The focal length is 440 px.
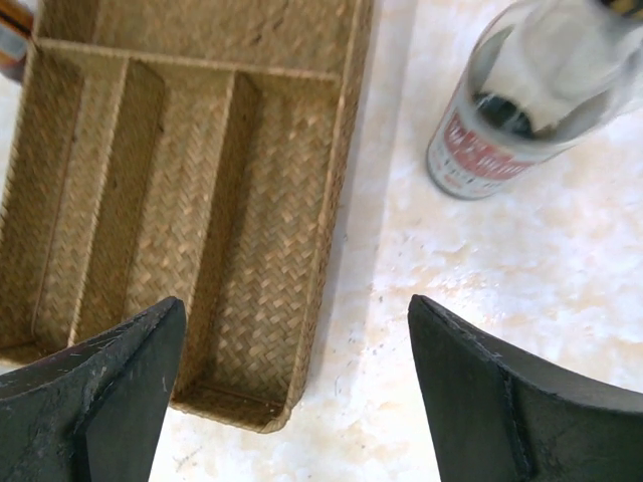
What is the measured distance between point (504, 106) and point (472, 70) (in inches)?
0.96

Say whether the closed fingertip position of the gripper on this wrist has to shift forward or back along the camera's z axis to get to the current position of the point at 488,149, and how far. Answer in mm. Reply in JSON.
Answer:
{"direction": "forward", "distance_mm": 63}

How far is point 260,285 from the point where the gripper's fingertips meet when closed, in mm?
217

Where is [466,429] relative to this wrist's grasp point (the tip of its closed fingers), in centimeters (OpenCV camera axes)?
(4.2, 2.1, -5.0)

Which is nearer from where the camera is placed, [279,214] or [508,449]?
[508,449]

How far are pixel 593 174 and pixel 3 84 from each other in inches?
20.66

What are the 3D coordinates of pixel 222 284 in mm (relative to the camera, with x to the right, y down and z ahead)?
(-84, 37, 364)

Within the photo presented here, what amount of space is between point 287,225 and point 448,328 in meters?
0.260

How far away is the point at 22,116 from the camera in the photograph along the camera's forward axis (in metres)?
0.330

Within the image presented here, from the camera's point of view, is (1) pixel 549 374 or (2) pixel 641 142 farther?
(2) pixel 641 142

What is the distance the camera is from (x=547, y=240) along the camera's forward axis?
33.8cm

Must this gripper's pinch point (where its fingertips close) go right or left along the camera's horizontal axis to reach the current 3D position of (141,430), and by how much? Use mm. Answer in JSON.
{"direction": "left", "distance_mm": 36}

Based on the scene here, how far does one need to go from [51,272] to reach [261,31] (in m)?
0.284

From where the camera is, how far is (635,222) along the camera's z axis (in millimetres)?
332

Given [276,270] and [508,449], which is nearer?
[508,449]

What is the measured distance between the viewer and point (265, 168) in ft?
1.199

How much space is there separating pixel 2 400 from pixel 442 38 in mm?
378

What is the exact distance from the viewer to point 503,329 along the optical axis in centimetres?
33.9

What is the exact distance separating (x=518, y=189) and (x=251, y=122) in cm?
22.2

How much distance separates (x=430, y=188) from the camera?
1.151ft

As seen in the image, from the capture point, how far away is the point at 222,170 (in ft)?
1.044

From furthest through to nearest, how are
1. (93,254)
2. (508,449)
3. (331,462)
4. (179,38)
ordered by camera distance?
(179,38) → (331,462) → (93,254) → (508,449)

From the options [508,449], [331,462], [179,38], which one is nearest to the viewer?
[508,449]

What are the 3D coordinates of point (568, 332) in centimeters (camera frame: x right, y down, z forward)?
(18.7, 7.0, 33.3)

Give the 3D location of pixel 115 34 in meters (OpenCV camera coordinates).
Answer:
(-0.188, -0.188, 0.388)

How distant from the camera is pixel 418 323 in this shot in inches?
5.45

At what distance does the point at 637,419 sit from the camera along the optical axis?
4.9cm
